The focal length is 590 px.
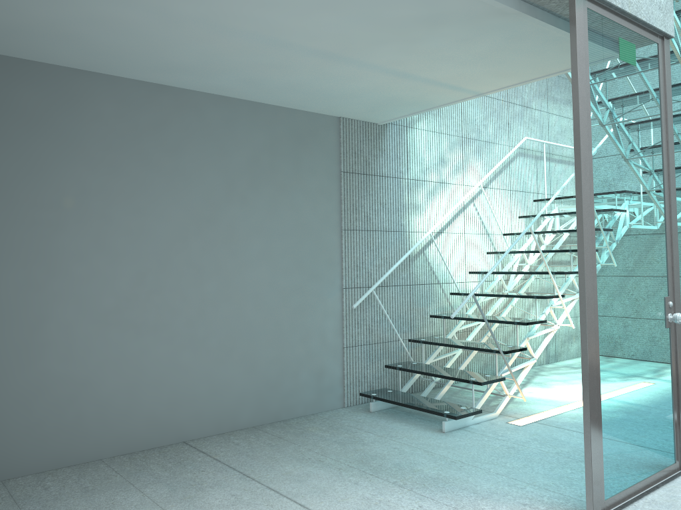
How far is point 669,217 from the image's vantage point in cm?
277

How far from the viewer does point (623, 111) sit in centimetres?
253

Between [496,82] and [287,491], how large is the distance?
242 centimetres

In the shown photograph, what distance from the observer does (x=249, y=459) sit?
9.73 feet

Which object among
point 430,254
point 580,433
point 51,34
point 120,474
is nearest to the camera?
point 51,34

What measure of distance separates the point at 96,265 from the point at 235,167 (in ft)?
3.28

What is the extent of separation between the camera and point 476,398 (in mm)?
4206

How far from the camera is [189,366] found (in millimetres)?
3330

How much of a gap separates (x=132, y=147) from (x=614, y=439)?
2697mm

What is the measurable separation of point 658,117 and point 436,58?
108 cm

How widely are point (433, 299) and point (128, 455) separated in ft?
8.17

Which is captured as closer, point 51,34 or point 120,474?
point 51,34

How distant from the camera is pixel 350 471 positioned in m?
2.77

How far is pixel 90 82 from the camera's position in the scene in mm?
3063

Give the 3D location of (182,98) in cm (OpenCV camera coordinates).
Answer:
(-91, -78, 338)

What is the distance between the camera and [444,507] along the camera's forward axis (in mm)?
2361

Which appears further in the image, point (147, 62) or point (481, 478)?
point (147, 62)

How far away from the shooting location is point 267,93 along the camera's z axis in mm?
3525

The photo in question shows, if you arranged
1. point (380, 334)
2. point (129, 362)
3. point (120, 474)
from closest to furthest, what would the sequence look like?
point (120, 474), point (129, 362), point (380, 334)

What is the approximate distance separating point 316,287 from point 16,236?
181 cm

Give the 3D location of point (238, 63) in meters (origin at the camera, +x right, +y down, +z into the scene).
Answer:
(-0.52, -0.87, 2.98)

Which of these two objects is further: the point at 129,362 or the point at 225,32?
the point at 129,362

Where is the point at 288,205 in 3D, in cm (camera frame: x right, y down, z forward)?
(-33, -19, 381)
